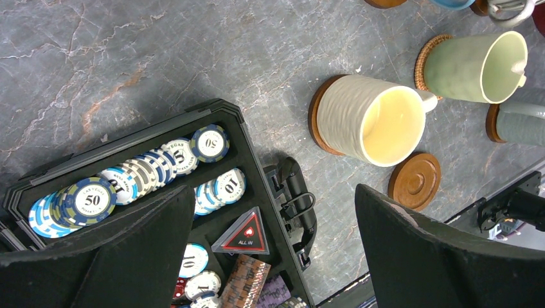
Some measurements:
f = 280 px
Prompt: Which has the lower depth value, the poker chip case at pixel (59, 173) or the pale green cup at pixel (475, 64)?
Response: poker chip case

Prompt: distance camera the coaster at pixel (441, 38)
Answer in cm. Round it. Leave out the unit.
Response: 41

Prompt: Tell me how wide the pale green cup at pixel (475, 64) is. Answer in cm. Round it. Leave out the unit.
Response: 8

